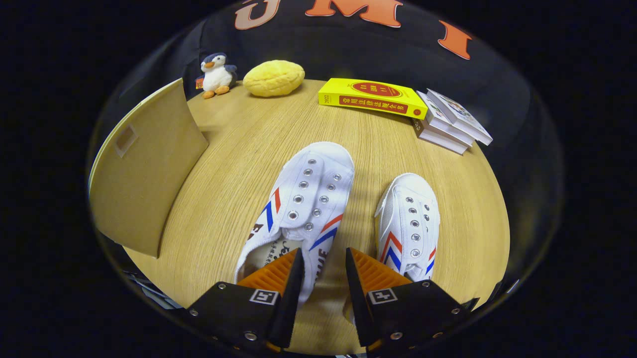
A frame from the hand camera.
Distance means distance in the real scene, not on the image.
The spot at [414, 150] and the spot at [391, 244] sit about 242 mm from each other.
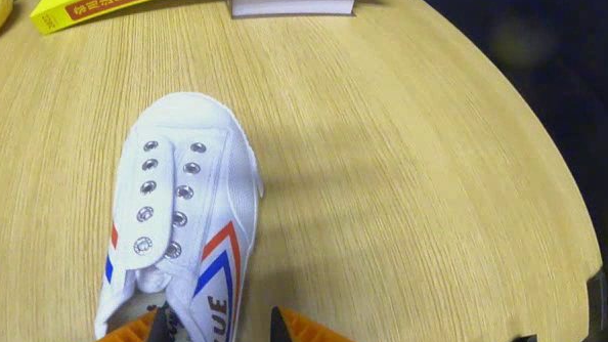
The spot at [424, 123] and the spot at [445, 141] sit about 27 mm from each other.
